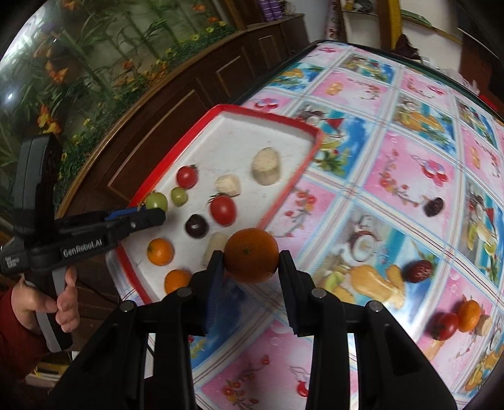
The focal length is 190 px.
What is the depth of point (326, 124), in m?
0.250
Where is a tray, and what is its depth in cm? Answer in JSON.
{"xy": [223, 143], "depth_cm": 29.2}
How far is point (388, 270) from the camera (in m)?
0.147
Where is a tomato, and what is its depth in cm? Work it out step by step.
Location: (223, 208)
Edge pixels: (223, 194), (223, 225)
Size in the image = 225 - 194 = 31 px
True size ≈ 3.5 cm
Depth = focal length × true size / size in the image = 190 × 3.5 / 31 = 21.5 cm
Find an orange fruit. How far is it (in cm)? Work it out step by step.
Location: (251, 252)
Edge pixels: (251, 228), (251, 283)
Size in the image = 283 - 228 = 55 px
True size ≈ 3.6 cm
Depth = focal length × true size / size in the image = 190 × 3.6 / 55 = 12.4 cm
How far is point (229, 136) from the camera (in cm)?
29.4
